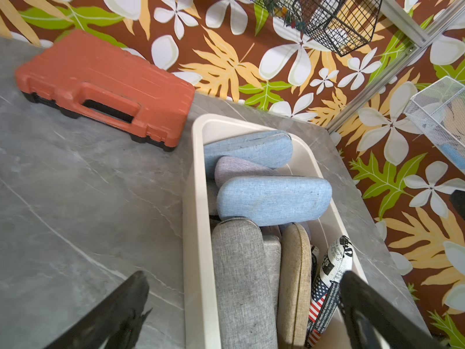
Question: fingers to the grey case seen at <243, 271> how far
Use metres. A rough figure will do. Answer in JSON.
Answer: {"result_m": 0.11}

